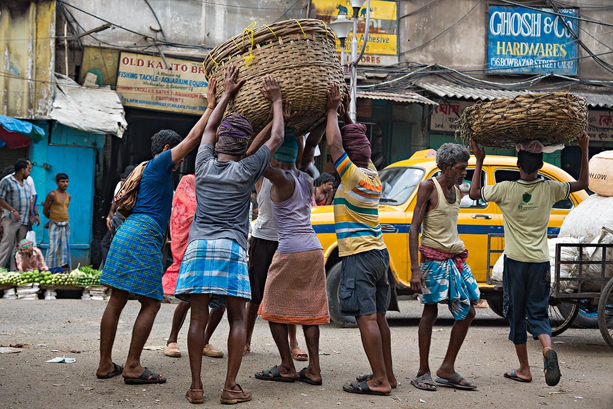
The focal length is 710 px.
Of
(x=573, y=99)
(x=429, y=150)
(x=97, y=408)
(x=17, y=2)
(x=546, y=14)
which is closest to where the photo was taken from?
(x=97, y=408)

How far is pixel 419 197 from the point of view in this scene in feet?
17.2

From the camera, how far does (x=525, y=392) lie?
204 inches

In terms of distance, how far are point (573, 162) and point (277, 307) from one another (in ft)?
44.1

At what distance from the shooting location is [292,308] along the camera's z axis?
16.5ft

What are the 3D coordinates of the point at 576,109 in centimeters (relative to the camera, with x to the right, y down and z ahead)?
(193, -68, 507)

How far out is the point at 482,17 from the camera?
1590cm

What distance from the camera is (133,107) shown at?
13.9 metres

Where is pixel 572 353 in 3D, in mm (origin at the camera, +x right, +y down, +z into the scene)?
(2622, 1470, 6992)

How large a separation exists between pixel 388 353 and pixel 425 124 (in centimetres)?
1135

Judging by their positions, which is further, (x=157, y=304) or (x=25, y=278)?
(x=25, y=278)

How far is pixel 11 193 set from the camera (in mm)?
11203

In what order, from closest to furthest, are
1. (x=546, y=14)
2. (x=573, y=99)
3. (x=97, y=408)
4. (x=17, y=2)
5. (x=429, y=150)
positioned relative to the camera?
(x=97, y=408) → (x=573, y=99) → (x=429, y=150) → (x=17, y=2) → (x=546, y=14)

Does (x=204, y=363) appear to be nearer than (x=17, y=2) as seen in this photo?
Yes

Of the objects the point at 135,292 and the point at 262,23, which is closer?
the point at 135,292

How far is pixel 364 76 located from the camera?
1496 centimetres

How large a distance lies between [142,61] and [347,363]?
31.8 ft

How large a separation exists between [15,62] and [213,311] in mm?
9287

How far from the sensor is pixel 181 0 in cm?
1435

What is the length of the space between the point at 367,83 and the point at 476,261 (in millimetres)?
7353

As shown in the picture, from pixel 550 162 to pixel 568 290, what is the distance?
1006 centimetres

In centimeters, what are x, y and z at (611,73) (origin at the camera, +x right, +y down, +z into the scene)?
(708, -305, 1645)

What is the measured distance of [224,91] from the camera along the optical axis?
461cm
